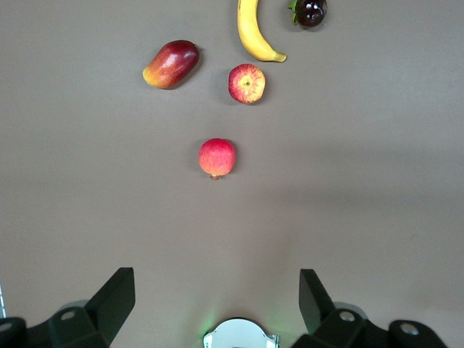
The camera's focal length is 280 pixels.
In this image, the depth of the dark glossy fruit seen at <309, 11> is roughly 19.7 in.
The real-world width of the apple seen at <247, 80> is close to 2.7 in.
